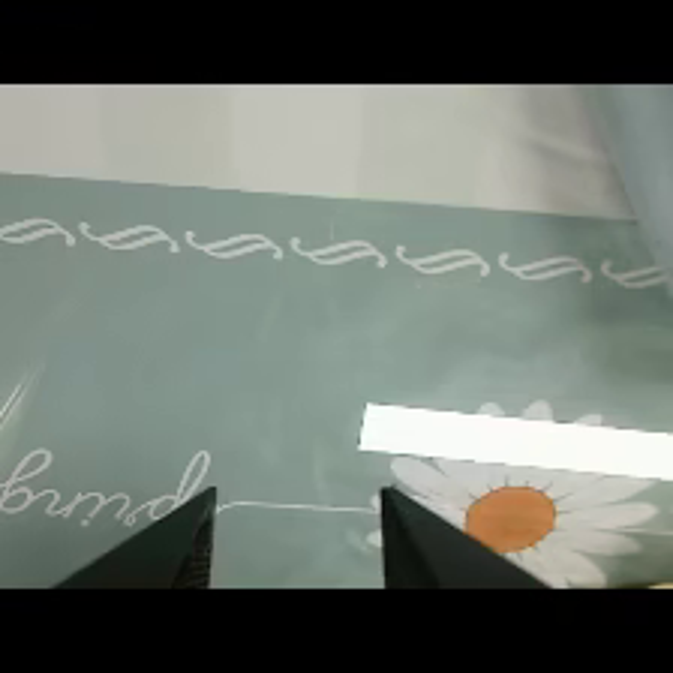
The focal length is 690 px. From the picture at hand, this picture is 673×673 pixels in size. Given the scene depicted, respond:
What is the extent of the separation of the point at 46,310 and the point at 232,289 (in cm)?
6.9

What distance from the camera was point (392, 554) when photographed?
7.14 inches

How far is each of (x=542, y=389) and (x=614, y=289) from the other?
4.4 centimetres

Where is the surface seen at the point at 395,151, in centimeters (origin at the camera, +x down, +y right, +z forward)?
(-7.3, 3.4, 22.4)

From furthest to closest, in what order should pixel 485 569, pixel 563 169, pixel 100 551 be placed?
1. pixel 100 551
2. pixel 563 169
3. pixel 485 569

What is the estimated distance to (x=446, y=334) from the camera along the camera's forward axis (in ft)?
0.833

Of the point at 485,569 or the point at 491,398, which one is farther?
the point at 491,398

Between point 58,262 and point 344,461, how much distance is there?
13.4 centimetres

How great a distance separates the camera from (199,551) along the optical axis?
170mm

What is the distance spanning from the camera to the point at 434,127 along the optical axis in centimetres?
22.1

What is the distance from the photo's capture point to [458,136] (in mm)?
222

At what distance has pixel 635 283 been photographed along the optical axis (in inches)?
9.61

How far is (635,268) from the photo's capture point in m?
0.241

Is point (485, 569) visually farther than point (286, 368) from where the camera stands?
No

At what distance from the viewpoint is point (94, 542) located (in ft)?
1.012

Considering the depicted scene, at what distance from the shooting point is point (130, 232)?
0.781ft

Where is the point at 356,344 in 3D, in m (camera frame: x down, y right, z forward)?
(-0.011, 0.024, 0.256)

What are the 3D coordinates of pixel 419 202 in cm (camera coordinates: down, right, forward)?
(-5.8, 4.3, 23.2)

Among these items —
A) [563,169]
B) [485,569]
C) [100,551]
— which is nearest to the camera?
[485,569]

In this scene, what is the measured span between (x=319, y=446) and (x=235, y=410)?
38mm

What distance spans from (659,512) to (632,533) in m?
0.015
